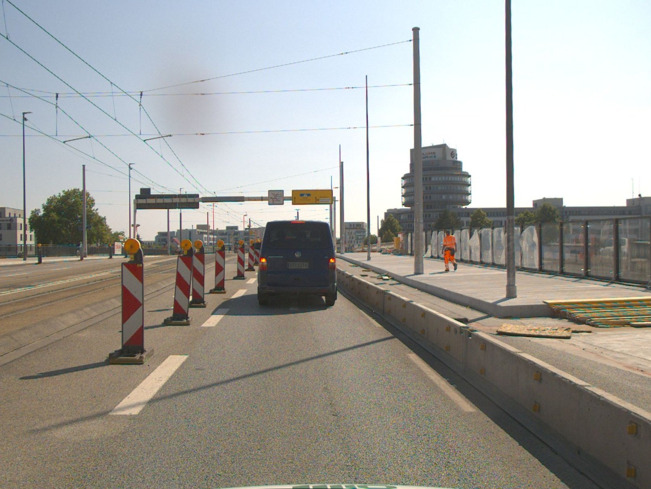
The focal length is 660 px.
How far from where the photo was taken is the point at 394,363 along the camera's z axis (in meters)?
8.31

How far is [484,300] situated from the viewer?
15.8 meters

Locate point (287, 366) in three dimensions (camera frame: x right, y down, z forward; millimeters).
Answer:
(-467, 1428, 8087)

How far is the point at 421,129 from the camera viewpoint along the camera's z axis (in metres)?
27.2

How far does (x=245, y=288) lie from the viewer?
831 inches

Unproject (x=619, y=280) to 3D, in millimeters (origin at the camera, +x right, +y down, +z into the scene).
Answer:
(8708, 1030, 19697)

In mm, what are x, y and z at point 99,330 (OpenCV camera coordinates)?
(-3855, 1394, 11128)

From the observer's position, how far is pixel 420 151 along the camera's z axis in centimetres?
2718

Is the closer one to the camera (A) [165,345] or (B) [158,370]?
(B) [158,370]

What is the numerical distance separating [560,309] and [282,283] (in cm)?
603

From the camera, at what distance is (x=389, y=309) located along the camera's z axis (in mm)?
12667

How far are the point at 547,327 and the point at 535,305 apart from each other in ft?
6.56

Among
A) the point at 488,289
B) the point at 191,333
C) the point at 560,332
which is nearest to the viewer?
the point at 191,333

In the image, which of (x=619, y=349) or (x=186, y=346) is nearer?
(x=186, y=346)

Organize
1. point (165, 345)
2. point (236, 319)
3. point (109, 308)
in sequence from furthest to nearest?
point (109, 308)
point (236, 319)
point (165, 345)

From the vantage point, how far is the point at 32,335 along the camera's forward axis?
975 centimetres

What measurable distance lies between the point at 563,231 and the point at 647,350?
1470cm

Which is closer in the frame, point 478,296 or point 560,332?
point 560,332

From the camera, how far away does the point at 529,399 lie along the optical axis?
5.85m

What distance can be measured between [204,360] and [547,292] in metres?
10.9

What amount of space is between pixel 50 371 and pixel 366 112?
39.4m

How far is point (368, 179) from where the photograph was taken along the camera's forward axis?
45.4 m

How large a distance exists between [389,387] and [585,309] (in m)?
8.39
